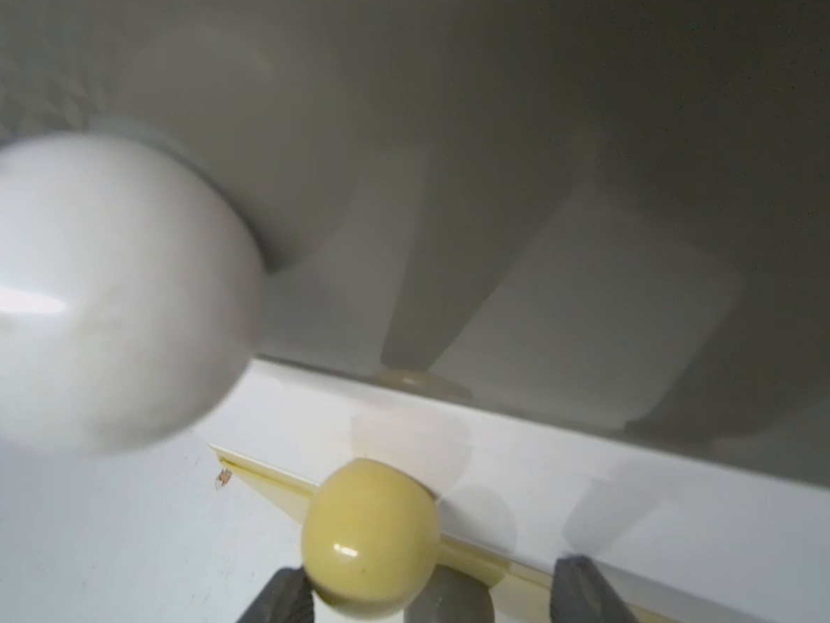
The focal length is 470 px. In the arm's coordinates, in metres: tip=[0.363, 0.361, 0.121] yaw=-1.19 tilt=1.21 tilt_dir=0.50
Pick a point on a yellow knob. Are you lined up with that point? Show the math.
Yellow knob: pixel (370, 537)
Spot straight below the gripper: (428, 581)
Error right in the image ≈ -0.009 m
Error up in the image ≈ 0.006 m
Image right, in the arm's axes = (cos(yaw), sin(yaw)) = (cos(-1.19), sin(-1.19)) = (0.372, -0.928)
Image up, in the arm's axes = (-sin(yaw), cos(yaw)) = (0.928, 0.372)
Move = error right × image right + error up × image up = -0.009 × (0.372, -0.928) + 0.006 × (0.928, 0.372) = (0.002, 0.011) m
Goal = tip + move = (0.363, 0.361) + (0.002, 0.011) = (0.365, 0.372) m
Distance to move = √(0.002² + 0.011²) = 0.011 m
Lined up (within 0.02 m)? 0.011 < 0.02, so yes
